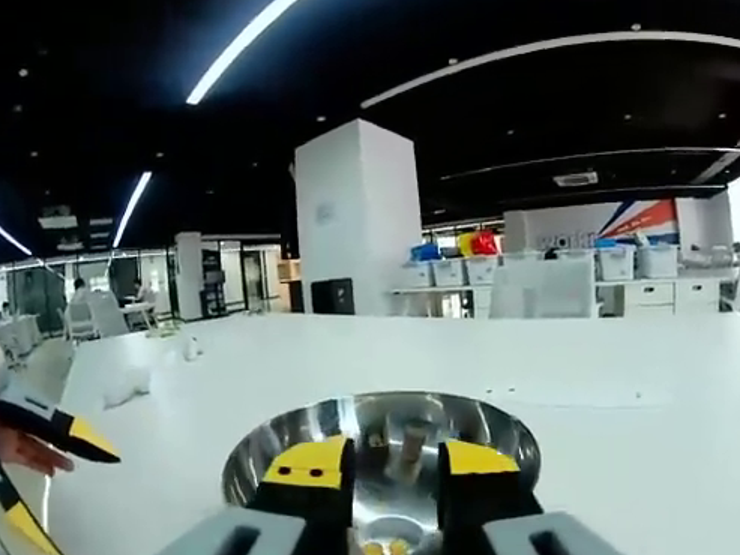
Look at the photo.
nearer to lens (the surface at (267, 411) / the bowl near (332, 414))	bowl near (332, 414)
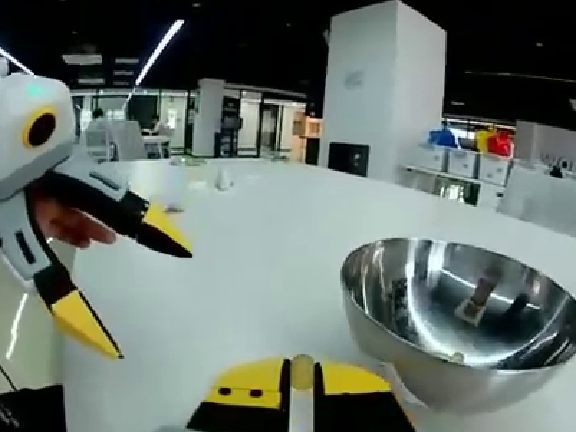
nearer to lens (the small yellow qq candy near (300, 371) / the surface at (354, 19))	small yellow qq candy near (300, 371)
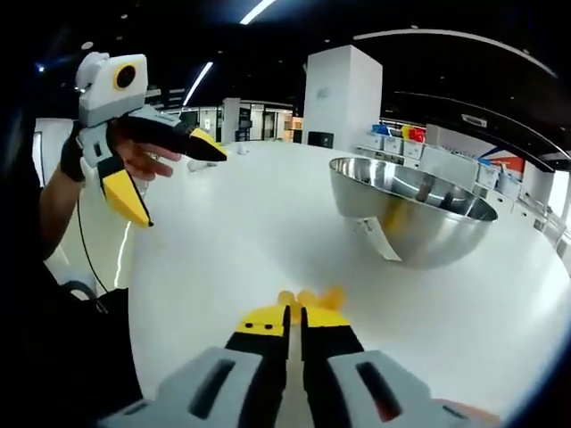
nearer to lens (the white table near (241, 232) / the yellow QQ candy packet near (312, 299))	yellow QQ candy packet
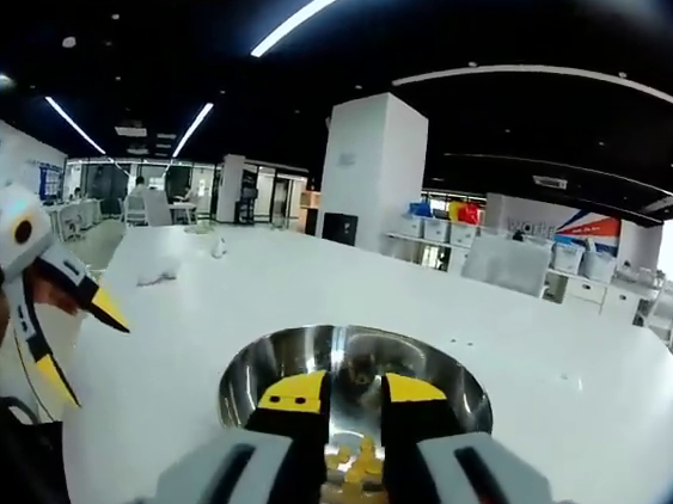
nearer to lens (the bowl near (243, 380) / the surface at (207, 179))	bowl near (243, 380)
